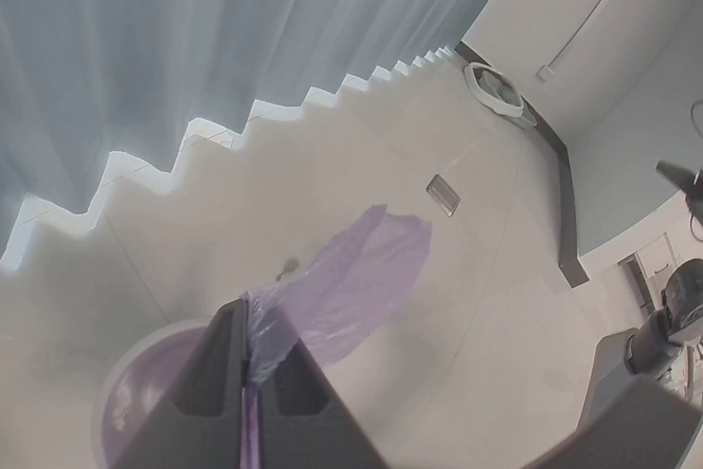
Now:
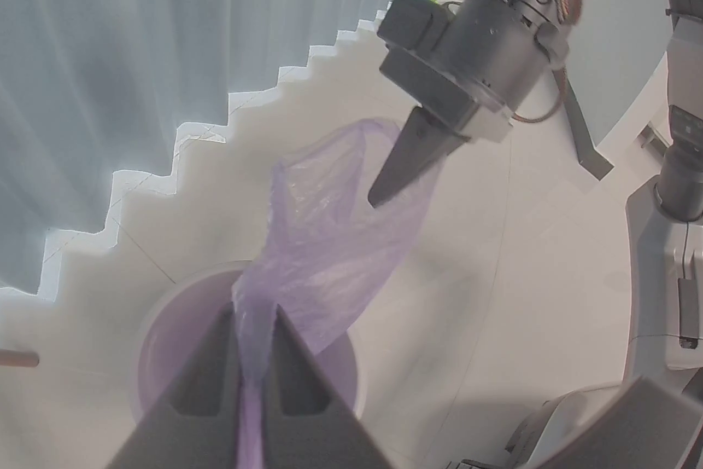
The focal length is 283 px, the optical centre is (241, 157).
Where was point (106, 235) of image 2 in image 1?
[87, 218]
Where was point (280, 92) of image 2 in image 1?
[302, 112]
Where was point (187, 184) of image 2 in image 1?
[184, 184]
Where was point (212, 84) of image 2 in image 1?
[241, 87]
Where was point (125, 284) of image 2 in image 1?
[94, 275]
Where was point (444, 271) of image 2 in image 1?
[410, 340]
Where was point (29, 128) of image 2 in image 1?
[33, 98]
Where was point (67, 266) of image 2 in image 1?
[37, 237]
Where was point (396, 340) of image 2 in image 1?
[349, 397]
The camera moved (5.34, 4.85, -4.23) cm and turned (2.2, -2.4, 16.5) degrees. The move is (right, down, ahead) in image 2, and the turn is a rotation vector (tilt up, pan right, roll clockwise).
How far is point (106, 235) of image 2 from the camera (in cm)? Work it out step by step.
In image 1: (87, 218)
Lens distortion: too large to triangulate
Estimated depth ≈ 57.6 cm
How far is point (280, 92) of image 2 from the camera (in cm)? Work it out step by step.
In image 1: (302, 112)
Lens distortion: small
Without the rotation = (302, 112) rotated by (-2.2, 2.4, -16.5) degrees = (300, 105)
Parallax in x = 300 − 280 = 20 px
Pixels from centre = 300 − 241 = 59 px
Depth = (focal length × move right − pixels from centre × move ahead) / parallax = (283 × 5.34 − 59 × (-4.23)) / 20 = (1511.22 − (-249.57)) / 20 = 1760.79 / 20 = 88.0 cm
